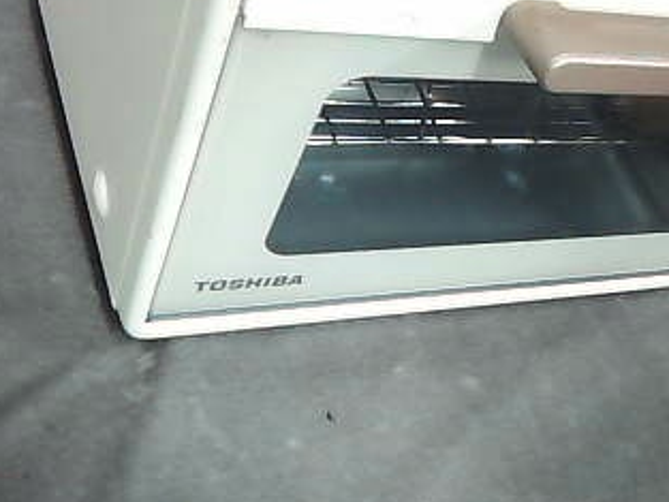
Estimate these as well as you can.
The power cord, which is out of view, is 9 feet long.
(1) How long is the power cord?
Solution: The power cord is 9 feet long.
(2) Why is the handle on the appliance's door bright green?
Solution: It isn't green; it's brownish.
(3) Pick the nearer of the oven at pixel (569, 75) and the point at (99, 13).
Solution: the oven at pixel (569, 75)
(4) How far off is the point at (88, 441) from whoever took this picture?
Solution: approx. 35.5 cm
(5) How far is the point at (428, 308) from me, looking through this camera?
Solution: approx. 40.7 cm
(6) Is the point at (663, 432) farther from the camera than the point at (223, 197)?
Solution: yes
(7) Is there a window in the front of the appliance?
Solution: Yes, there is a window in its front.
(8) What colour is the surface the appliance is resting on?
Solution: The surface is grey.
